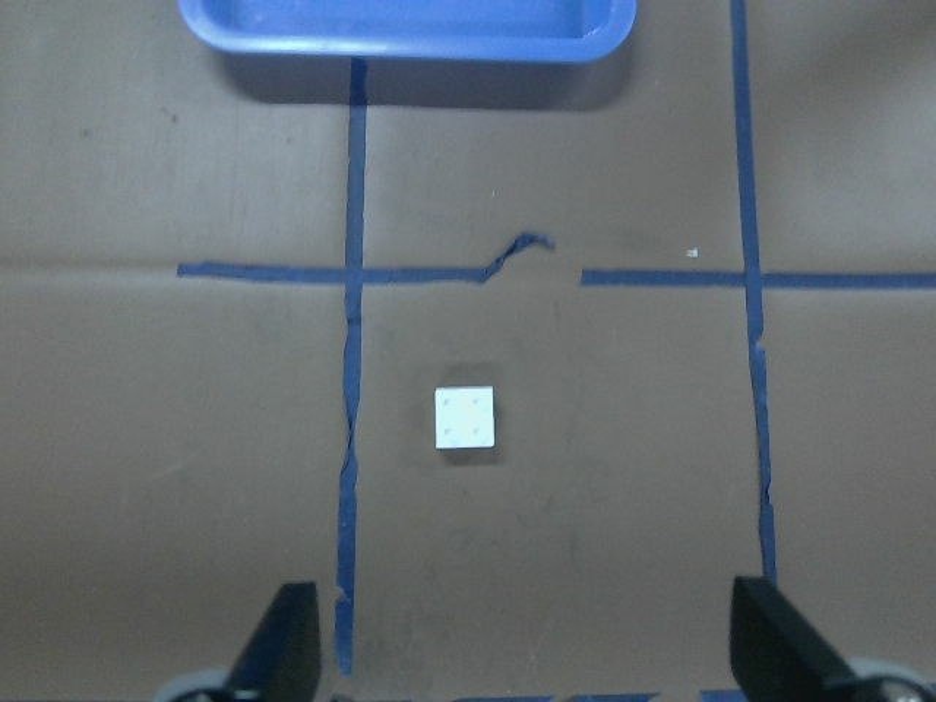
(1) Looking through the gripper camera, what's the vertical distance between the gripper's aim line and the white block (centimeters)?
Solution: up 0.3 centimetres
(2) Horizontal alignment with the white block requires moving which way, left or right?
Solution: left
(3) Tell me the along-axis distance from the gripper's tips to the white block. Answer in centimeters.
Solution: 21.1 centimetres
